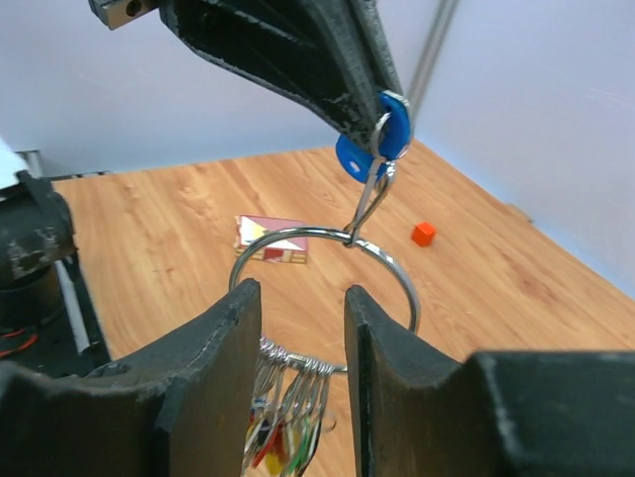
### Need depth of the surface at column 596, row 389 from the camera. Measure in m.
Roughly 0.03 meters

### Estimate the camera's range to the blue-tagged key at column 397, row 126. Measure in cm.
Roughly 14 centimeters

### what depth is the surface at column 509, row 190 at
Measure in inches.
Roughly 32 inches

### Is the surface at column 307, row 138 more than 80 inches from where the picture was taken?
No

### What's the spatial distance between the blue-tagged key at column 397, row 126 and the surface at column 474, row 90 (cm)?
Roughly 80 centimeters

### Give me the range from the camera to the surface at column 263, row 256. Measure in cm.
Roughly 55 centimeters

